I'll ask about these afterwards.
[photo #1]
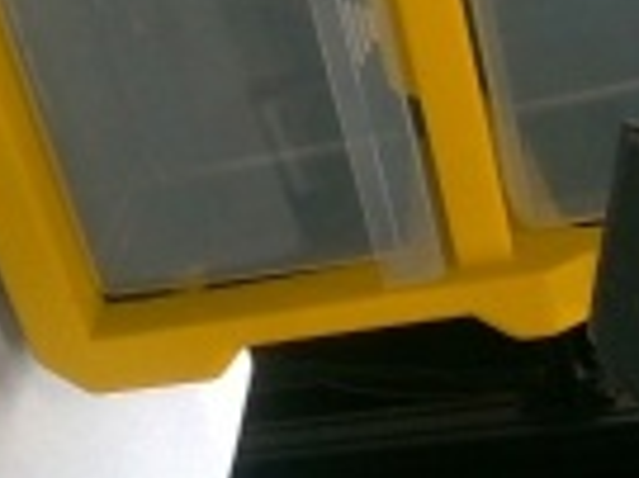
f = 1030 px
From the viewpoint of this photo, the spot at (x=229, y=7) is 8.0 inches away.
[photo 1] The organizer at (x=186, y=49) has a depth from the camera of 8.2 inches.
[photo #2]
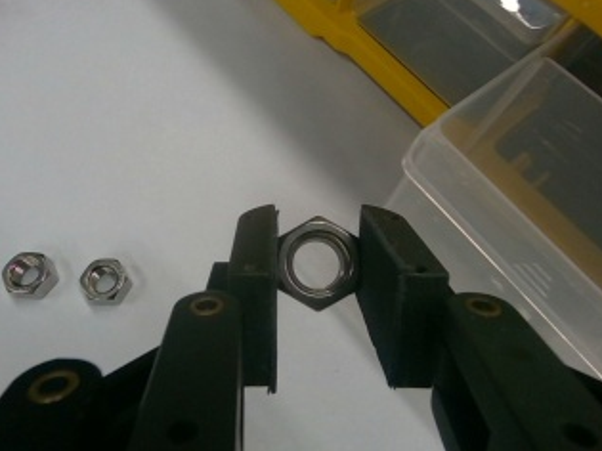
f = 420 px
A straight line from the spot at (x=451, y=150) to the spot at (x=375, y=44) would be 6.1 inches long.
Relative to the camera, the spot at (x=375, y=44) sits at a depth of 10.5 inches.
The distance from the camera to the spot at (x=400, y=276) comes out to 3.0 inches.
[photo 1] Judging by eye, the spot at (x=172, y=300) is 9.4 inches from the camera.
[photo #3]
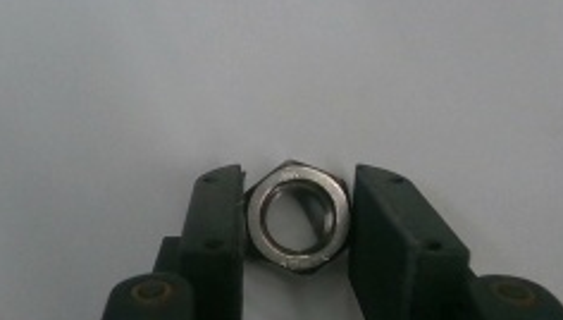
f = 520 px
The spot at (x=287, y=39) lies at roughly 4.7 inches from the camera.
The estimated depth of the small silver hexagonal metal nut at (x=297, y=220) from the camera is 3.9 inches.
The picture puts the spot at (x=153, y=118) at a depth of 4.5 inches.
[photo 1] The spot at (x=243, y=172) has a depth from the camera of 8.7 inches.
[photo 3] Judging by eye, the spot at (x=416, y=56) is 4.7 inches from the camera.
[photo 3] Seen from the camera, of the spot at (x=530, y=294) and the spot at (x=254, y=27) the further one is the spot at (x=254, y=27).
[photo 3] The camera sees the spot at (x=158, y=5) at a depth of 4.7 inches.
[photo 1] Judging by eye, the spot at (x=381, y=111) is 8.2 inches from the camera.
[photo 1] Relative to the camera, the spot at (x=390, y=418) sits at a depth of 57.1 inches.
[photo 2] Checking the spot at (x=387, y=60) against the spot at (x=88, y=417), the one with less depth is the spot at (x=88, y=417).
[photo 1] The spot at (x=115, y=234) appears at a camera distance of 9.1 inches.
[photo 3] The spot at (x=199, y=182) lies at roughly 3.8 inches from the camera.
